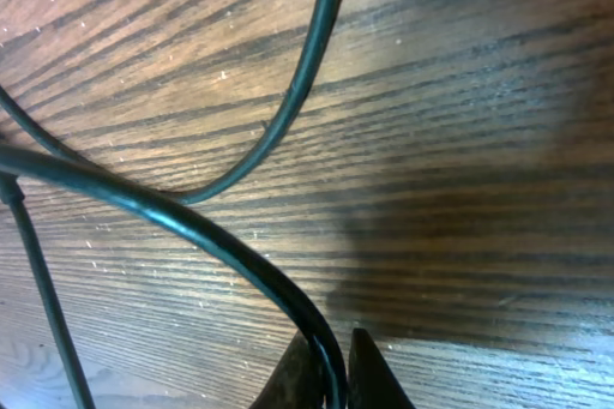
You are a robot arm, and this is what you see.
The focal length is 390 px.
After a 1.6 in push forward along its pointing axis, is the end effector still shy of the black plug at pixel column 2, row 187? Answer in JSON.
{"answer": true}
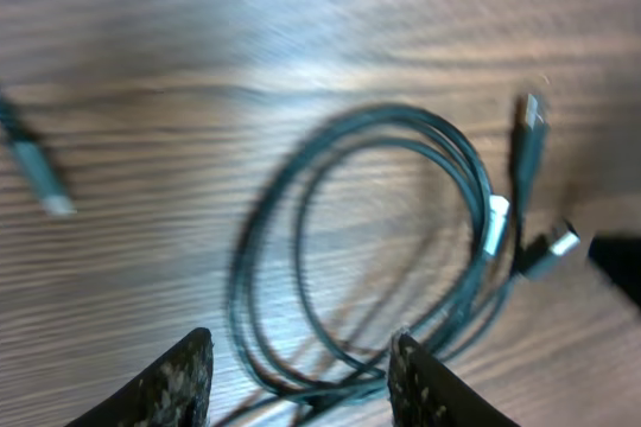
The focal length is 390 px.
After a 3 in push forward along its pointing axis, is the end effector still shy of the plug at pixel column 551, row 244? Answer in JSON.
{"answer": true}
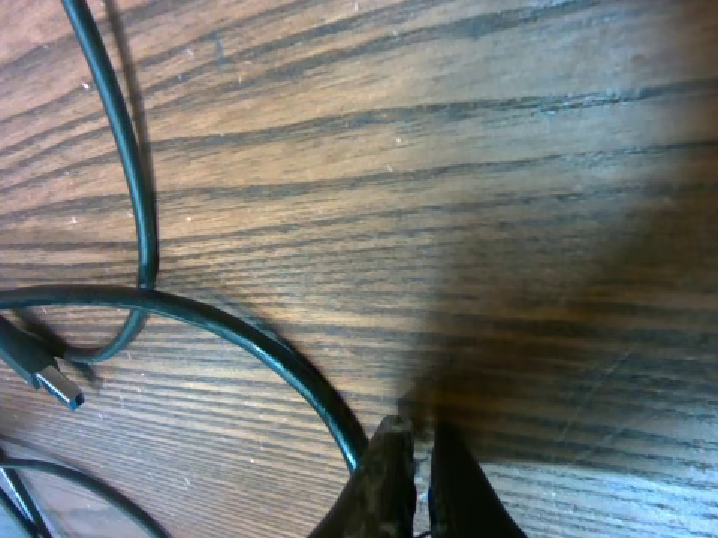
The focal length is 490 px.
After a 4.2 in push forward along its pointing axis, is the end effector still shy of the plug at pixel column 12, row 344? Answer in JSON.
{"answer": false}
